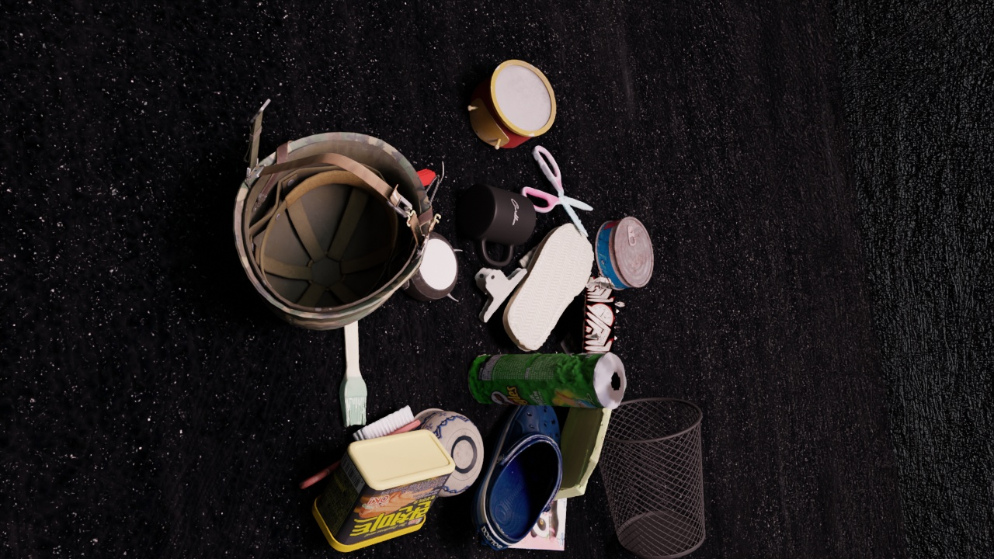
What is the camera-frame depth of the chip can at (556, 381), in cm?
95.0
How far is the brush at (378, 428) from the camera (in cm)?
83.5
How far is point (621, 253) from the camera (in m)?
1.285
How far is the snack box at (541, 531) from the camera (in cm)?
103.1
